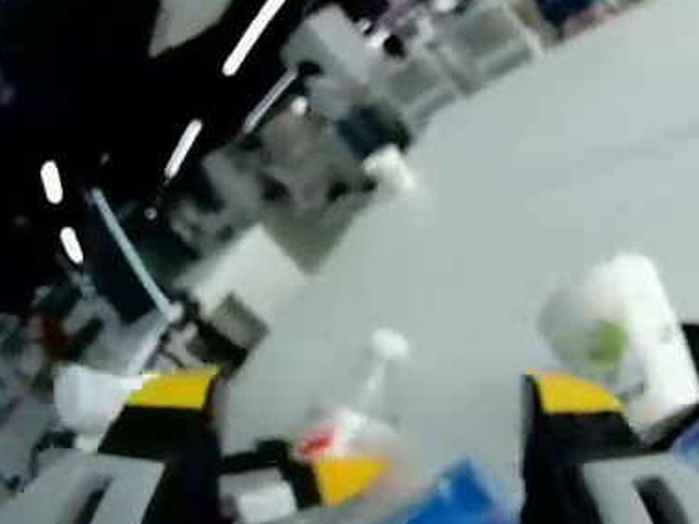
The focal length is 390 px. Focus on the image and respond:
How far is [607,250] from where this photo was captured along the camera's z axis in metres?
0.265

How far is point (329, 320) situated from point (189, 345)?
1432mm

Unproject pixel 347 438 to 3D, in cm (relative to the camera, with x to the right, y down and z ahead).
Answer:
(-0.2, 12.0, 24.7)

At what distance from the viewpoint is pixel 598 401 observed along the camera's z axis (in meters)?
0.080

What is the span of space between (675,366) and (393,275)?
15.90 inches

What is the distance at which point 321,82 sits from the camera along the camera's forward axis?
3.622m

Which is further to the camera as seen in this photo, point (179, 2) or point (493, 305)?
point (179, 2)

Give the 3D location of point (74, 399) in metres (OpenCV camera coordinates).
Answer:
(-0.149, 0.081, 0.167)

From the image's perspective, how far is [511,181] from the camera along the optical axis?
469 mm

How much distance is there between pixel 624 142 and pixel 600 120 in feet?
0.280

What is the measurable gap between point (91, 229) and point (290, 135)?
3543 millimetres

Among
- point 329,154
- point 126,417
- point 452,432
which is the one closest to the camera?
point 126,417

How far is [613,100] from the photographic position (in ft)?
1.323

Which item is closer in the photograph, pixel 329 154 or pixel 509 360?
pixel 509 360

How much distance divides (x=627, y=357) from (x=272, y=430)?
38.8 cm

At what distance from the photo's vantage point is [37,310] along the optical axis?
3354 mm

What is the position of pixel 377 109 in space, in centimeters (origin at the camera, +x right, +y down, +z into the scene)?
(25.5, -141.8, 346.5)

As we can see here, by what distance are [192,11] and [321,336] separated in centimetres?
336.5

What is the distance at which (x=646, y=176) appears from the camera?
277mm

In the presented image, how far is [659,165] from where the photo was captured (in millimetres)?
269

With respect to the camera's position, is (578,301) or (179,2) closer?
(578,301)

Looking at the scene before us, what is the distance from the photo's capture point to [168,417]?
0.288 ft

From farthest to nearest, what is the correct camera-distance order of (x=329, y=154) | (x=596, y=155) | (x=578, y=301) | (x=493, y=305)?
(x=329, y=154)
(x=596, y=155)
(x=493, y=305)
(x=578, y=301)
